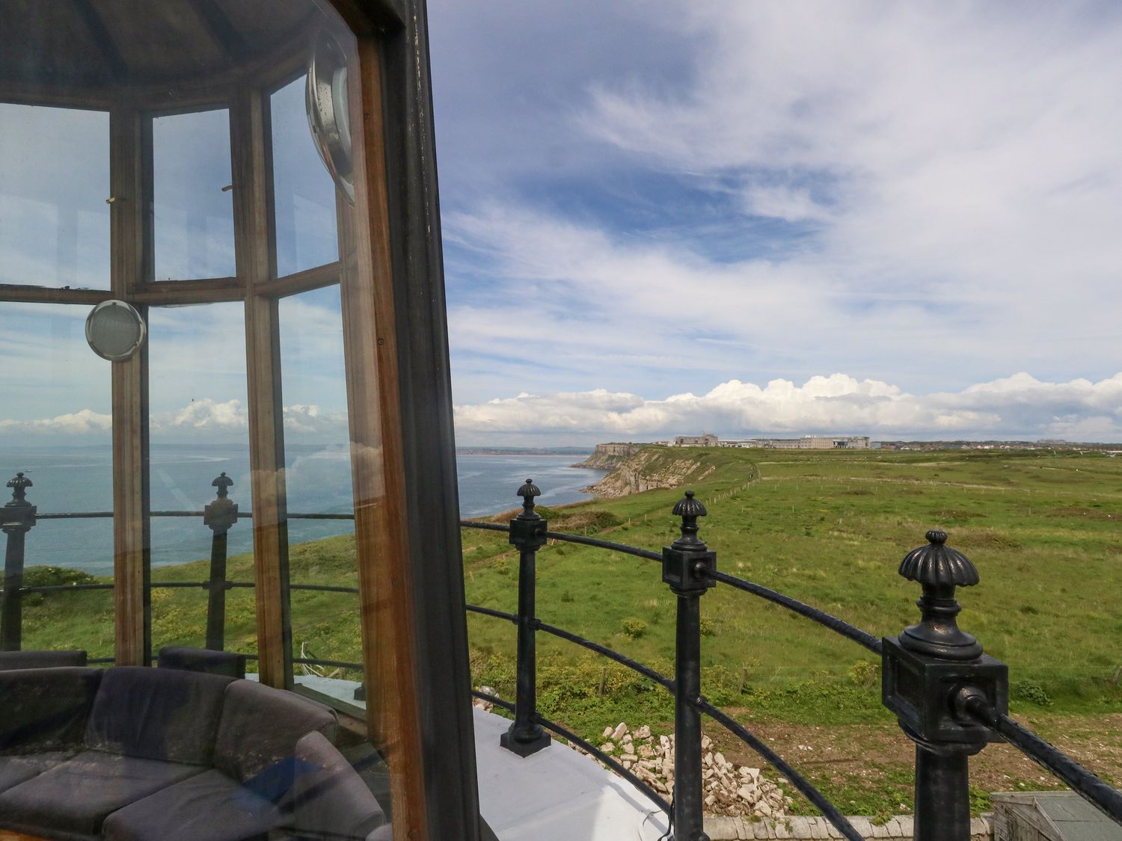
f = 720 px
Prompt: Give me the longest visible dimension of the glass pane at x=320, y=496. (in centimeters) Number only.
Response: 160.0

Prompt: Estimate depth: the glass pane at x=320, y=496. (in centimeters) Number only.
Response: 286.9

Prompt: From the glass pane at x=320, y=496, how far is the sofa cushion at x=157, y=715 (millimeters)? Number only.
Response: 927

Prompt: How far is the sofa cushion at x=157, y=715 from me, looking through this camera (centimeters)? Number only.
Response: 252.8

